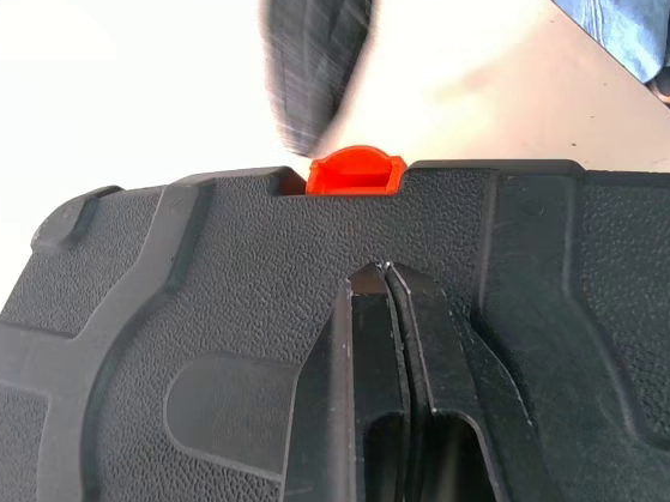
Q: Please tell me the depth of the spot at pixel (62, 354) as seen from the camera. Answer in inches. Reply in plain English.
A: In camera coordinates, the spot at pixel (62, 354) has a depth of 5.6 inches.
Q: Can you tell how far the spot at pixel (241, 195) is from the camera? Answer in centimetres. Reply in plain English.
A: The spot at pixel (241, 195) is at a depth of 14.4 centimetres.
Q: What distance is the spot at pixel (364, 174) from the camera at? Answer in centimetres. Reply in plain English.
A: The camera sees the spot at pixel (364, 174) at a depth of 13.9 centimetres.
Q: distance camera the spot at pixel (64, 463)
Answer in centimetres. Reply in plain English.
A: The distance from the camera to the spot at pixel (64, 463) is 12.3 centimetres.
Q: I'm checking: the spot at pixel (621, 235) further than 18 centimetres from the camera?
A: No.
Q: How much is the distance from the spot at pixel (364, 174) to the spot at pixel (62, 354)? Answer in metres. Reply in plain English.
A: The segment joining the spot at pixel (364, 174) and the spot at pixel (62, 354) has a length of 0.106 metres.
